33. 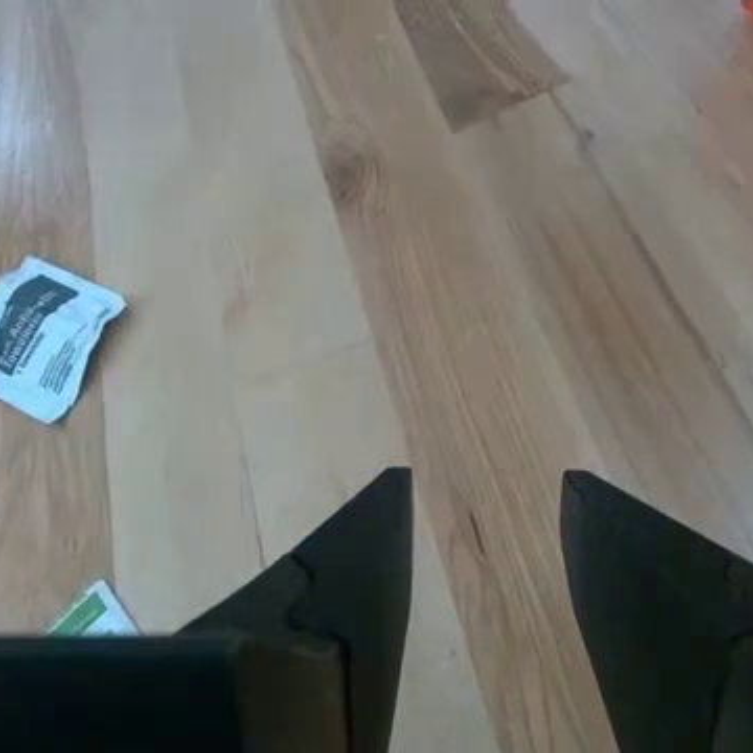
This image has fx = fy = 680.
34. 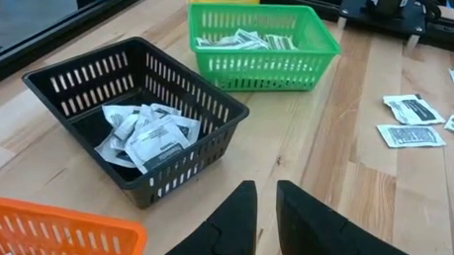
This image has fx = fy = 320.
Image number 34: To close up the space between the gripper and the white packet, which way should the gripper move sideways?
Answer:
Right.
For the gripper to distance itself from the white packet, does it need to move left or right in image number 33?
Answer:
Right.
